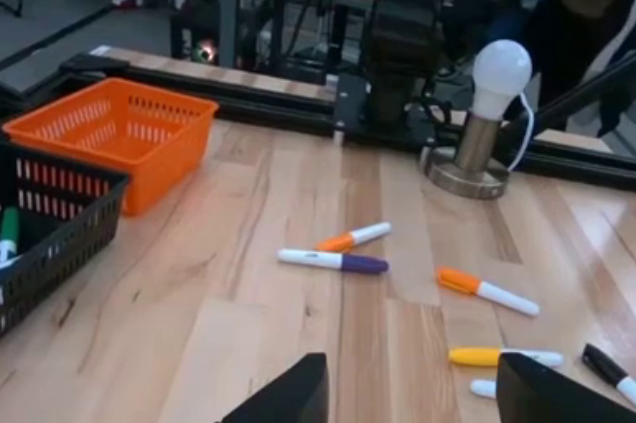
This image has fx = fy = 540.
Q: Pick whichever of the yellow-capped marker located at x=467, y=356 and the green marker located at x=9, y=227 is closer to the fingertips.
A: the yellow-capped marker
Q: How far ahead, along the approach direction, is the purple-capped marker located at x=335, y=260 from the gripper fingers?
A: 311 millimeters
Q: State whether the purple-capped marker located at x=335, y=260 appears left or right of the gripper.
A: left
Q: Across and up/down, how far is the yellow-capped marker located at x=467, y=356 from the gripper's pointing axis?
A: right: 56 millimeters, down: 115 millimeters
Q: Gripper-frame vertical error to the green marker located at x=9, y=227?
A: down: 33 millimeters
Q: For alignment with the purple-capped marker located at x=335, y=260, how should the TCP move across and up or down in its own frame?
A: left: 38 millimeters, down: 70 millimeters
